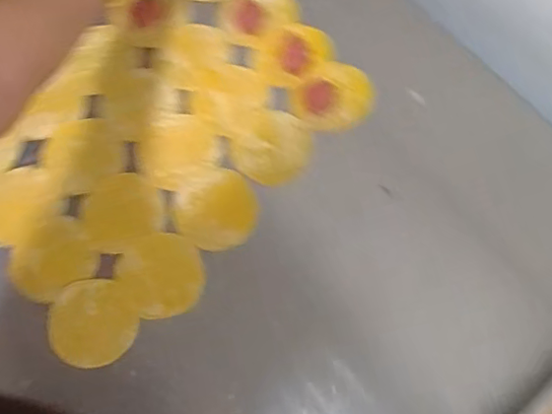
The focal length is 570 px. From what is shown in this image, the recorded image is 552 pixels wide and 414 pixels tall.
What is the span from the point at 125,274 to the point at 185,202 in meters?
0.09

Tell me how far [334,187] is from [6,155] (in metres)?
0.35

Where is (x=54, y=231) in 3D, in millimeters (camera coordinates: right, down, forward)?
(-222, 24, 576)

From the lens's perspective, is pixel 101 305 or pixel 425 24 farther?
pixel 425 24

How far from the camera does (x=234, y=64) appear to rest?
25.19 inches

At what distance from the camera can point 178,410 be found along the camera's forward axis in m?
0.53

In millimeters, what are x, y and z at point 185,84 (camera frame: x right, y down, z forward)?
(-100, -135, 634)

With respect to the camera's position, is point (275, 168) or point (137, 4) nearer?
point (275, 168)

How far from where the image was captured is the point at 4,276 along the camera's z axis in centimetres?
56.7

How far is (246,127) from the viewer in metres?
0.61

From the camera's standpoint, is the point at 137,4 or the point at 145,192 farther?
the point at 137,4

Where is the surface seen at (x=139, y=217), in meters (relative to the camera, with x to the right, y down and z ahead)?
(-0.138, 0.010, 0.580)

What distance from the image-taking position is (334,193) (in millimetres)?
588

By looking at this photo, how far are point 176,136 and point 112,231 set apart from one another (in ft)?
0.40

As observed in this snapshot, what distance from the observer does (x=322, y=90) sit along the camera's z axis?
2.009 ft

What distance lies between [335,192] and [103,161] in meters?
0.24

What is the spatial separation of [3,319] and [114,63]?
0.965ft

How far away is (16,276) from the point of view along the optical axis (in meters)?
0.57

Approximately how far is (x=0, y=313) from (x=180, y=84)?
0.30 metres

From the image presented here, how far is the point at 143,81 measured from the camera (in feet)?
2.08

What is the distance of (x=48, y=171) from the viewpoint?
598mm
